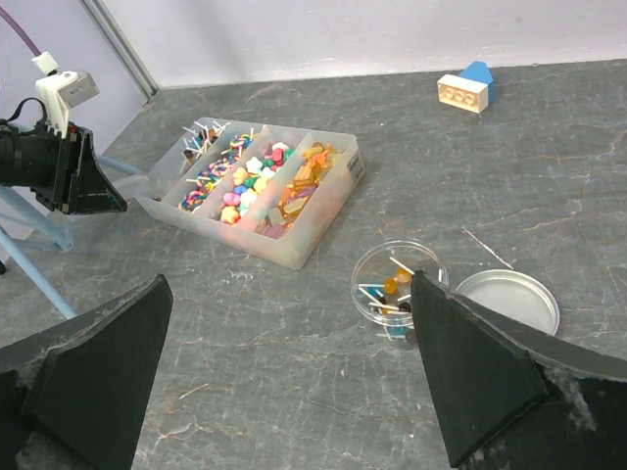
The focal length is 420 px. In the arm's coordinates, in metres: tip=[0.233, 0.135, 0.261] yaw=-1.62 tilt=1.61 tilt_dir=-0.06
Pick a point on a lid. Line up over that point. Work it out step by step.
Lid: at (502, 289)
Going straight down, the gripper lands at: (402, 461)
Gap right in the picture ≈ 0.114 m
Gap up in the picture ≈ 0.134 m
Picture right, in the arm's axes = (cos(yaw), sin(yaw)) = (cos(-1.62), sin(-1.62)) = (-0.049, -0.999)
Picture up, in the arm's axes = (-sin(yaw), cos(yaw)) = (0.999, -0.049)
Move = gap right × picture right + gap up × picture up = 0.114 × (-0.049, -0.999) + 0.134 × (0.999, -0.049) = (0.128, -0.120) m
New position = tip + move = (0.233, 0.135) + (0.128, -0.120) = (0.361, 0.015) m
Distance to move = √(0.128² + (-0.120)²) = 0.175 m
Lined up to begin with (within 0.02 m)? 0.175 ≥ 0.02, so no
